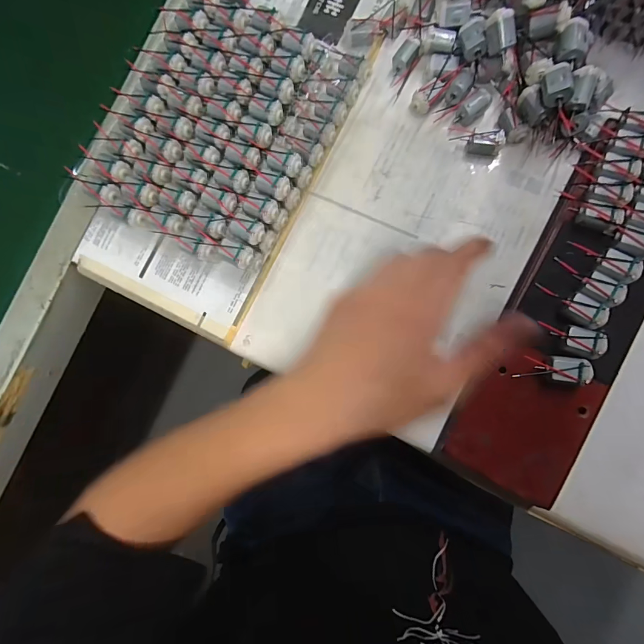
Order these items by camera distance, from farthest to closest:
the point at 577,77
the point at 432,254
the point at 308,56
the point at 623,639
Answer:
1. the point at 623,639
2. the point at 308,56
3. the point at 577,77
4. the point at 432,254

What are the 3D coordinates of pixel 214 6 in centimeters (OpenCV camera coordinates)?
(-9.8, -28.9, 32.5)

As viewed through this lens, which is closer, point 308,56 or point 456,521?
point 308,56

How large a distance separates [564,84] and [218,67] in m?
0.28

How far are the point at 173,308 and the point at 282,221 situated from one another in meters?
0.13

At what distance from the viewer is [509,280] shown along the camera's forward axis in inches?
11.79

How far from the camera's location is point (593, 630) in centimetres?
92.8

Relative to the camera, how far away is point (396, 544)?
37.3cm

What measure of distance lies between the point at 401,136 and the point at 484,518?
39.5 cm

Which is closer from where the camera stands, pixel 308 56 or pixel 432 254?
pixel 432 254

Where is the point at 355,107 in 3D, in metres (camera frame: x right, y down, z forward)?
(0.031, -0.200, 0.331)

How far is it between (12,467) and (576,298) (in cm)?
57.1

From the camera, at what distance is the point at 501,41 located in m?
0.28

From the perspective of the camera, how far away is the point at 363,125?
12.94 inches

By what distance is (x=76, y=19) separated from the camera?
1.467 feet

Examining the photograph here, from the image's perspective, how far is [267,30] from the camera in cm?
31.5

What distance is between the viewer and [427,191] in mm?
317

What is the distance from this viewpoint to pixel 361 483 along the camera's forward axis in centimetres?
39.0

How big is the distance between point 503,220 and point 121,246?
353mm

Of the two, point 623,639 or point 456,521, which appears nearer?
point 456,521

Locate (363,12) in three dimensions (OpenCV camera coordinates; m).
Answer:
(0.040, -0.299, 0.344)

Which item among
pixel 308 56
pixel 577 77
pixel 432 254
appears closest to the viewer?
pixel 432 254

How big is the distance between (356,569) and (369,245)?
0.33 metres
